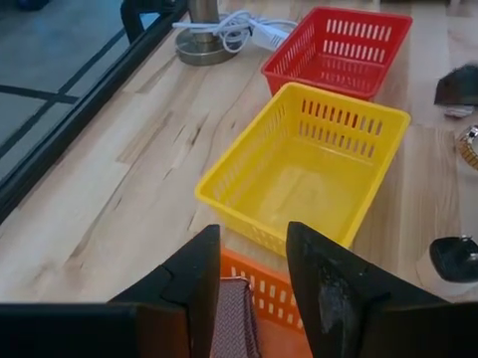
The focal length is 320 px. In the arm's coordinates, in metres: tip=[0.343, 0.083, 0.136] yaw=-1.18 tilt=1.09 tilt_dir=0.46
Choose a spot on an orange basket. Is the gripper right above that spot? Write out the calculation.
Orange basket: pixel (281, 333)
Spot straight below the gripper: (274, 354)
Error right in the picture: about 0.006 m
Error up in the picture: about 0.012 m
Picture right, in the arm's axes = (cos(yaw), sin(yaw)) = (cos(-1.18), sin(-1.18)) = (0.381, -0.925)
Picture up, in the arm's axes = (-sin(yaw), cos(yaw)) = (0.925, 0.381)
Move = error right * picture right + error up * picture up = 0.006 * (0.381, -0.925) + 0.012 * (0.925, 0.381) = (0.013, -0.001) m
New position = tip + move = (0.343, 0.083) + (0.013, -0.001) = (0.356, 0.082) m
Length of the move = sqrt(0.013^2 + (-0.001)^2) = 0.013 m
Lined up (within 0.02 m)? 0.013 < 0.02, so yes
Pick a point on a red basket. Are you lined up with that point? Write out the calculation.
Red basket: pixel (335, 56)
Spot straight below the gripper: (274, 354)
Error right in the picture: about 0.112 m
Error up in the picture: about 0.339 m
Picture right, in the arm's axes = (cos(yaw), sin(yaw)) = (cos(-1.18), sin(-1.18)) = (0.381, -0.925)
Picture up, in the arm's axes = (-sin(yaw), cos(yaw)) = (0.925, 0.381)
Move = error right * picture right + error up * picture up = 0.112 * (0.381, -0.925) + 0.339 * (0.925, 0.381) = (0.356, 0.026) m
New position = tip + move = (0.343, 0.083) + (0.356, 0.026) = (0.699, 0.109) m
Length of the move = sqrt(0.356^2 + 0.026^2) = 0.357 m
Lined up (within 0.02 m)? 0.357 >= 0.02, so no
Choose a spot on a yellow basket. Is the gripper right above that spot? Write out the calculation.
Yellow basket: pixel (299, 170)
Spot straight below the gripper: (274, 354)
Error right in the picture: about 0.039 m
Error up in the picture: about 0.156 m
Picture right, in the arm's axes = (cos(yaw), sin(yaw)) = (cos(-1.18), sin(-1.18)) = (0.381, -0.925)
Picture up, in the arm's axes = (-sin(yaw), cos(yaw)) = (0.925, 0.381)
Move = error right * picture right + error up * picture up = 0.039 * (0.381, -0.925) + 0.156 * (0.925, 0.381) = (0.159, 0.023) m
New position = tip + move = (0.343, 0.083) + (0.159, 0.023) = (0.502, 0.106) m
Length of the move = sqrt(0.159^2 + 0.023^2) = 0.161 m
Lined up (within 0.02 m)? 0.161 >= 0.02, so no
